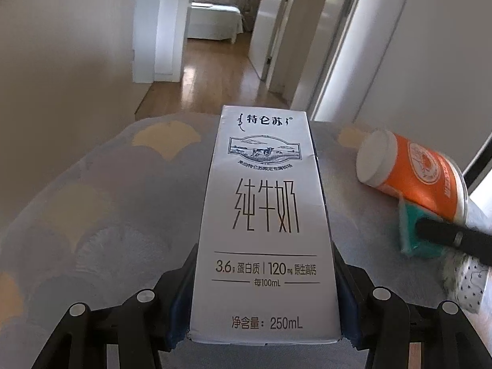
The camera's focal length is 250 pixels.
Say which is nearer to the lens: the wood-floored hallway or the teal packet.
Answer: teal packet
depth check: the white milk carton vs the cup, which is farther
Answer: cup
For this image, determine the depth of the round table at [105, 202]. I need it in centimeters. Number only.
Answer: 14.3
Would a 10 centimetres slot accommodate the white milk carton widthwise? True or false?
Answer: True
